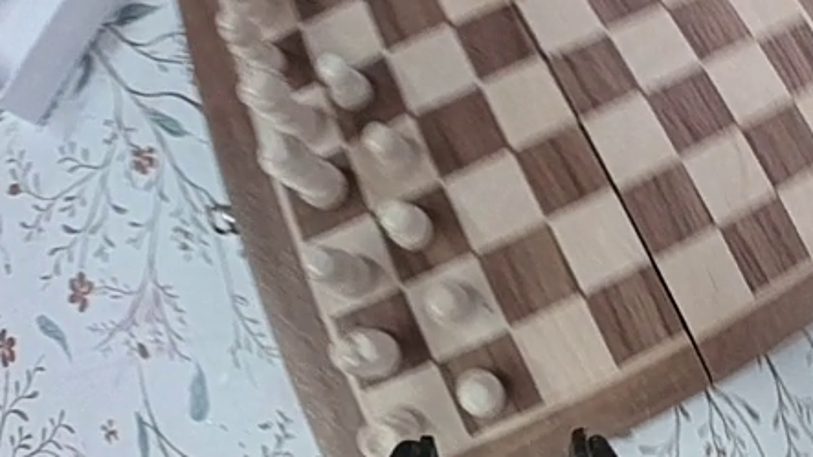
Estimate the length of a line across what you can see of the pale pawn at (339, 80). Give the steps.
Physical span ~ 2.9 cm
Edges: (317, 58), (365, 106)
Span in the image = sqrt((365 - 317)**2 + (106 - 58)**2) = 68 px
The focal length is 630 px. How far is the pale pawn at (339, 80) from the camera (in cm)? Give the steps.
Distance = focal length * physical span / span in the image = 630 * 2.9 / 68 = 26.9 cm
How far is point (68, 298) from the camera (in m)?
0.254
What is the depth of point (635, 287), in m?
0.222
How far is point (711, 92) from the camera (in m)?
0.245
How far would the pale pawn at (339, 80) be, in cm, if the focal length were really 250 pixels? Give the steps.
Distance = focal length * physical span / span in the image = 250 * 2.9 / 68 = 10.7 cm
